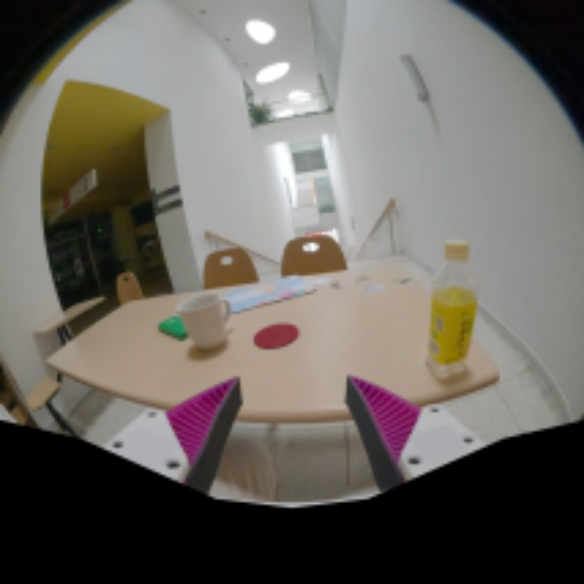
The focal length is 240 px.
Prompt: Please tell me whether point x=222, y=219 or the wooden table at x=315, y=328 is farther from the camera.
Response: point x=222, y=219

Prompt: Which is farther out, point x=159, y=326 or the white cup at x=203, y=320?
Response: point x=159, y=326

Prompt: Looking at this photo, what's the depth of the flat red disc at x=276, y=337? Round it.
Response: about 18 in

Prompt: Distance between the white cup at x=203, y=320 and the wooden table at x=315, y=328 please
Round it.
Response: about 8 in

